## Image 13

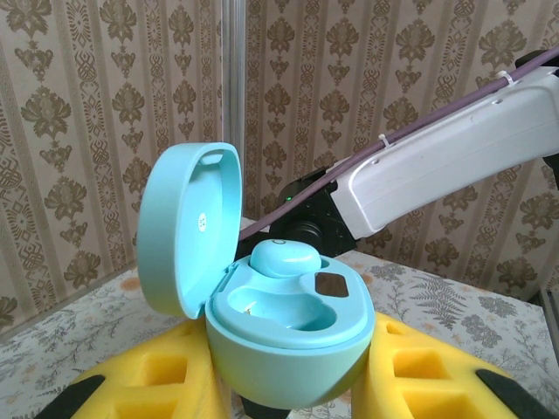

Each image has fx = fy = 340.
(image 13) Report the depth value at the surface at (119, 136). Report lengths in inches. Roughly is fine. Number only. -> 24
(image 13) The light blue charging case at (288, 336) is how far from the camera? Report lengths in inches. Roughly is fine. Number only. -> 3
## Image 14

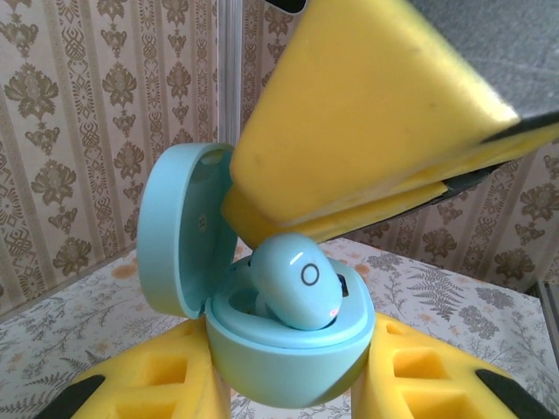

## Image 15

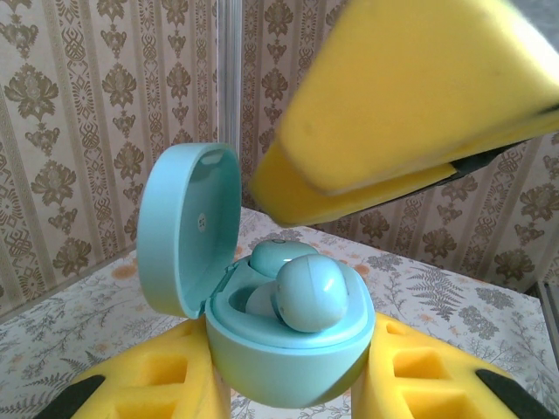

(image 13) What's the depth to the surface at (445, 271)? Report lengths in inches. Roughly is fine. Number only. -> 29
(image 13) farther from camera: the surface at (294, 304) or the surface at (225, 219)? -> surface at (225, 219)
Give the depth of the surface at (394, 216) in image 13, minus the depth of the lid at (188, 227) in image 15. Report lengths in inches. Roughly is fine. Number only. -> 7
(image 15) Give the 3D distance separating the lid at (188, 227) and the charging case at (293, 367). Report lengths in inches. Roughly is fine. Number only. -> 2
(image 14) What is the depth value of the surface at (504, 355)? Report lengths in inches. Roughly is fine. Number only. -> 19
